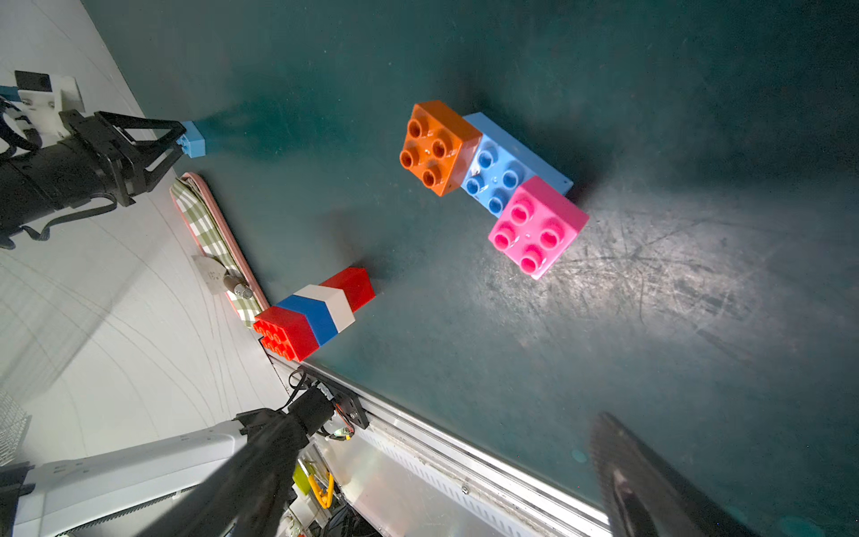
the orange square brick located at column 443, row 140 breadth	3.5 cm
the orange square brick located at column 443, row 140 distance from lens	14.4 cm
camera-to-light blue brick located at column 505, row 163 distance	15.4 cm
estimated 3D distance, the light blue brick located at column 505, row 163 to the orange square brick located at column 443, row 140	3.5 cm
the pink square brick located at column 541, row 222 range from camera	13.4 cm
